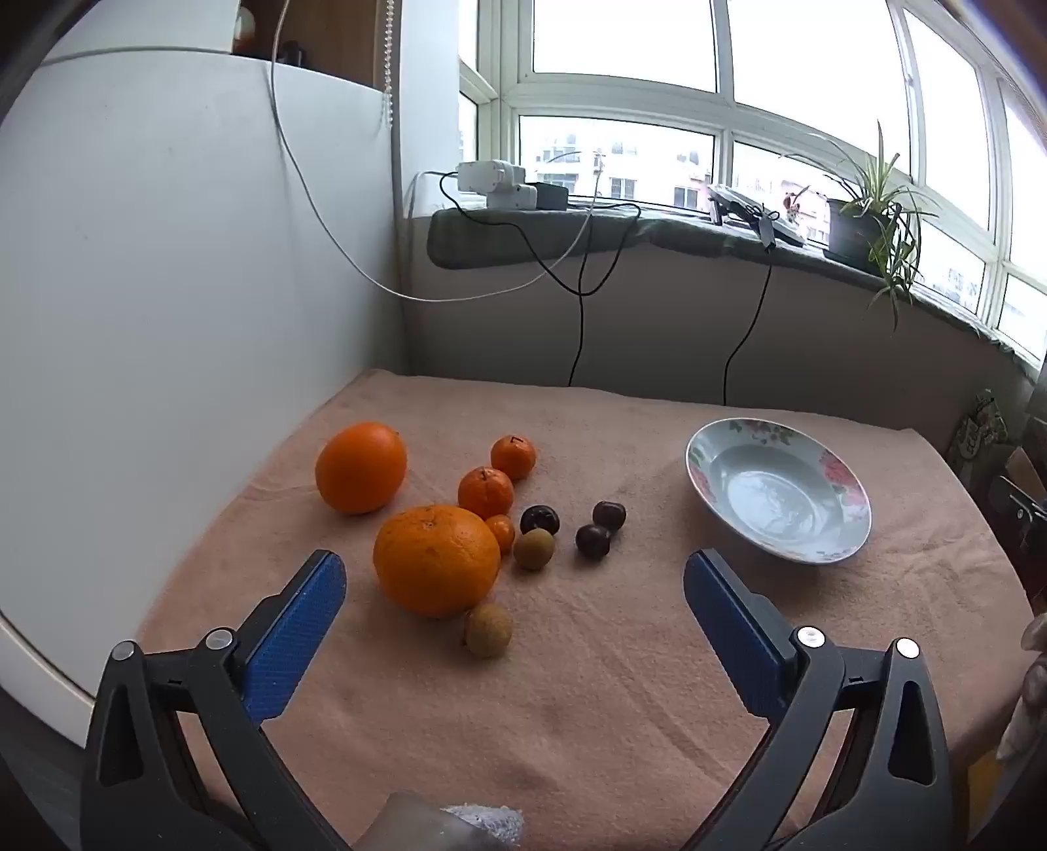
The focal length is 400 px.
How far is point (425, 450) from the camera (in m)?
0.362
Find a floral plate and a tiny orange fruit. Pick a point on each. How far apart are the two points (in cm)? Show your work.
Floral plate: at (769, 480), depth ≈ 31.1 cm
Tiny orange fruit: at (514, 456), depth ≈ 32.1 cm
Gap across the image ≈ 23.2 cm
Depth gap = 32.1 - 31.1 = 1.0 cm
Distance = √(gap across the image² + depth gap²) = √(23.2² + 1.0²) = 23.2 cm
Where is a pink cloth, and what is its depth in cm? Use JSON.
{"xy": [612, 728], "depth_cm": 16.0}
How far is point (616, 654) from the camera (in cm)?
19.7
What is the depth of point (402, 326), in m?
0.599
